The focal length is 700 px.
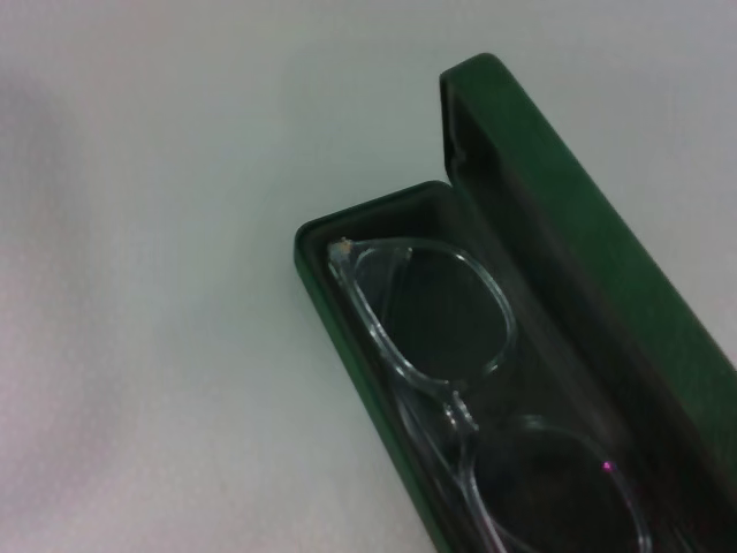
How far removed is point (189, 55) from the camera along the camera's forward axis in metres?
0.307

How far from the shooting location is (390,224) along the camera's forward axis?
10.06 inches

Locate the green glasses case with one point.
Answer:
[577, 218]

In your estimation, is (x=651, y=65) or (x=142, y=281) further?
(x=651, y=65)

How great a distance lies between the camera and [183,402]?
0.752ft

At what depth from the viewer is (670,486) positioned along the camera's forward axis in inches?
7.69

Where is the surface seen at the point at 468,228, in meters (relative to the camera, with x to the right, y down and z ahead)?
(0.033, -0.018, 0.254)

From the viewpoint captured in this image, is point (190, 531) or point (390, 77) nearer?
point (190, 531)

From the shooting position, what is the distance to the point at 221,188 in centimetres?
27.4

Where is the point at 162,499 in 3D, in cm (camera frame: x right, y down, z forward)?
(-6.5, 6.7, 21.3)

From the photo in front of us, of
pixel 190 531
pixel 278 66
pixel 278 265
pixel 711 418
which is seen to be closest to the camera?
pixel 711 418

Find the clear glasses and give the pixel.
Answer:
[443, 334]

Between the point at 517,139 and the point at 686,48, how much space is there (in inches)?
8.50

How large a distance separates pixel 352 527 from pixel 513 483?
51mm

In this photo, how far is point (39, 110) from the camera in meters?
0.280

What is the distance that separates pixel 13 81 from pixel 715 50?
0.336 metres

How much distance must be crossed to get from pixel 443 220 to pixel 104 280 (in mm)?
123

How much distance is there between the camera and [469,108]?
0.680 ft

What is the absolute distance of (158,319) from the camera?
243 millimetres
